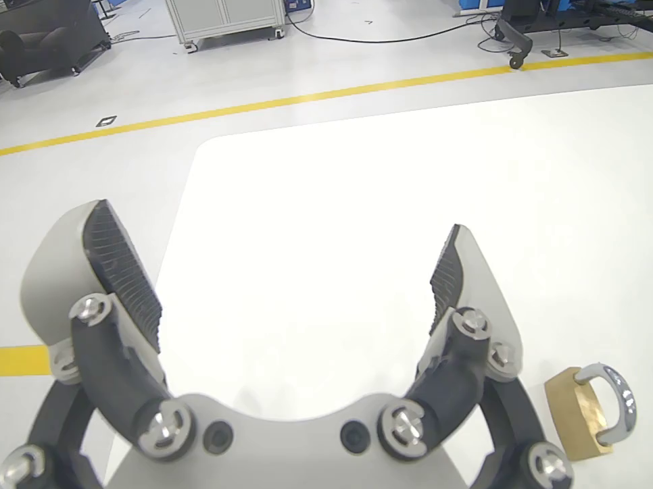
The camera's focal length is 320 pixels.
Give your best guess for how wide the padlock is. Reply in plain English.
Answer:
That'd be about 4.7 cm.
